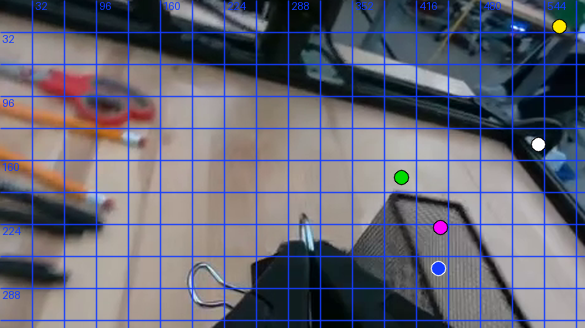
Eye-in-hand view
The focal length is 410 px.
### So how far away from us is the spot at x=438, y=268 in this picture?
About 220 mm.

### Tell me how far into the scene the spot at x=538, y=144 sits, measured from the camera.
About 623 mm.

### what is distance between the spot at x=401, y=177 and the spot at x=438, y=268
About 239 mm.

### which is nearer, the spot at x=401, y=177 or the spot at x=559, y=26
The spot at x=401, y=177.

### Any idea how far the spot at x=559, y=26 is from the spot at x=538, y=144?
About 1657 mm.

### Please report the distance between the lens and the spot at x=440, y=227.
About 247 mm.

